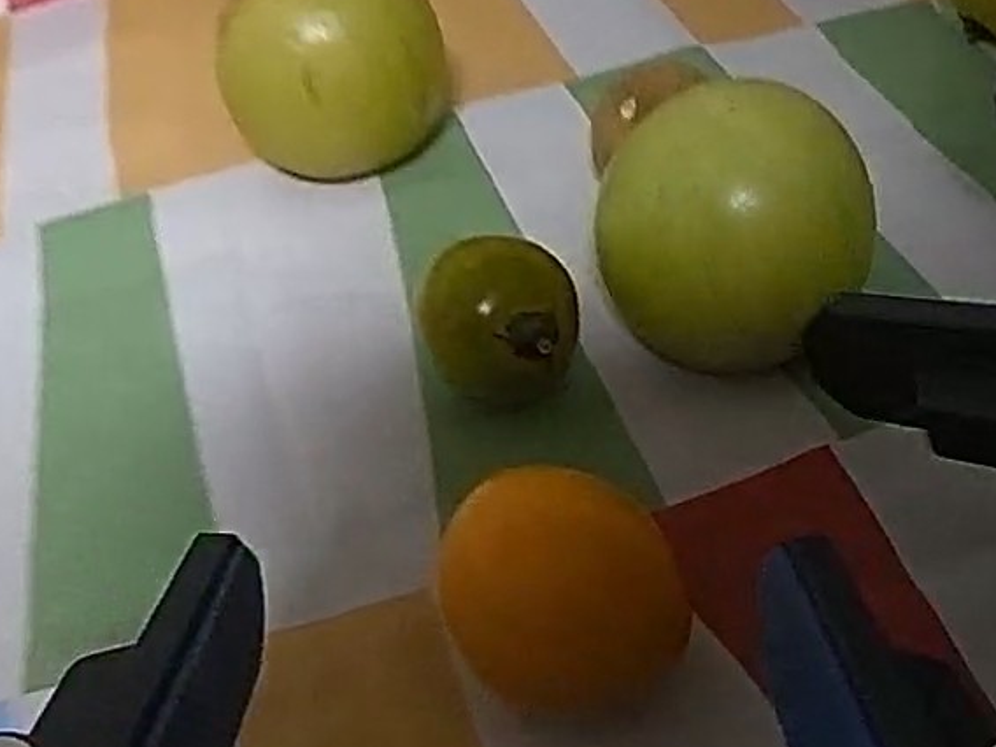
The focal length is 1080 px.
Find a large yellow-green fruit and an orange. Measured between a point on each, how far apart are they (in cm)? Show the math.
Large yellow-green fruit: at (330, 42), depth: about 20.8 cm
Orange: at (554, 581), depth: about 13.3 cm
Gap across the image: about 9.5 cm
Depth gap = 20.8 - 13.3 = 7.5 cm
Distance = sqrt(gap across the image^2 + depth gap^2) = sqrt(9.5^2 + 7.5^2) = 12.1 cm
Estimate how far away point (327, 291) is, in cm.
20.8
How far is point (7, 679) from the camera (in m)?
0.151
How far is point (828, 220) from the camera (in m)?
0.168
